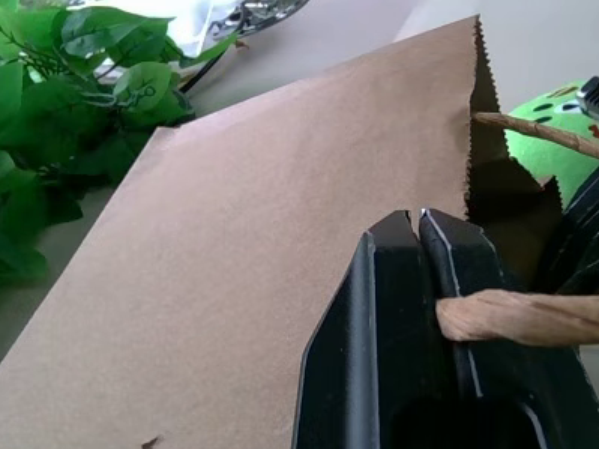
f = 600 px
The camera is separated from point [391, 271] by 70 millimetres.
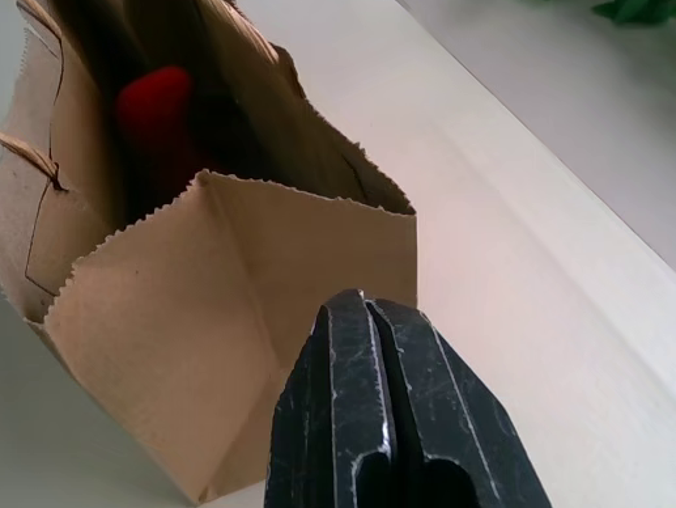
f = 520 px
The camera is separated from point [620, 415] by 219 millimetres.
